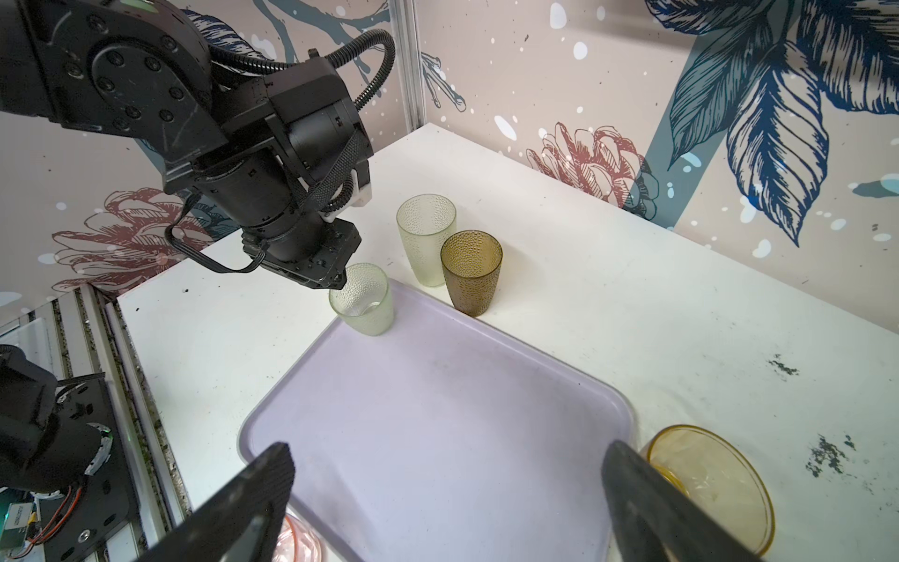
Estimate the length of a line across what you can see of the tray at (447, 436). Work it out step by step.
Actual size ≈ 38.9 cm
Edge pixels: (283, 376), (608, 539)
Size in the image = √((608 − 283)² + (539 − 376)²) = 364 px
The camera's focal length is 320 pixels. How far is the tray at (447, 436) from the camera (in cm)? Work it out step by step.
Depth = focal length × actual size ÷ size in the image = 320 × 38.9 ÷ 364 = 34.2 cm
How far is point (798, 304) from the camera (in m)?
0.430
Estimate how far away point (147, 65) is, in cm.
15.7
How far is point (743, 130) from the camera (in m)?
0.418
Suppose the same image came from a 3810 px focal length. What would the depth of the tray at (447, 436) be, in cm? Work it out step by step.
Depth = focal length × actual size ÷ size in the image = 3810 × 38.9 ÷ 364 = 407.2 cm
